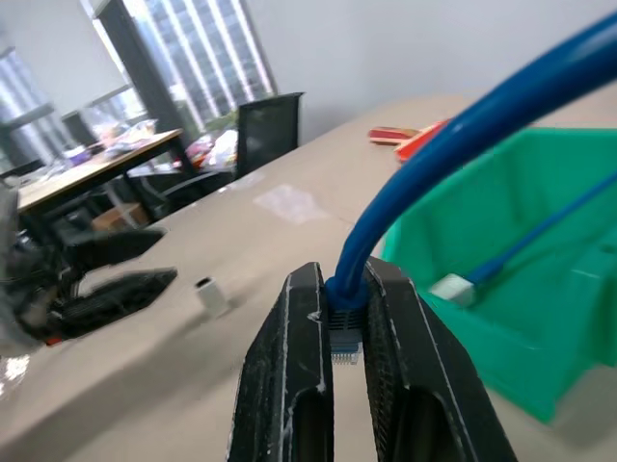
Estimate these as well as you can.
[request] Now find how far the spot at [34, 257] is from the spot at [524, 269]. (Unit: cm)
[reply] 32.5 cm
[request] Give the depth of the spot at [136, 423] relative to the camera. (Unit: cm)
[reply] 26.3 cm
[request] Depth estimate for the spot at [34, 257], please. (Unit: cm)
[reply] 24.5 cm
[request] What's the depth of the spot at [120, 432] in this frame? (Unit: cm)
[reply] 26.0 cm
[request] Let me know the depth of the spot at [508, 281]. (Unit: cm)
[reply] 25.5 cm
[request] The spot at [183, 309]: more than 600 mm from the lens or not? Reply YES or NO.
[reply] NO
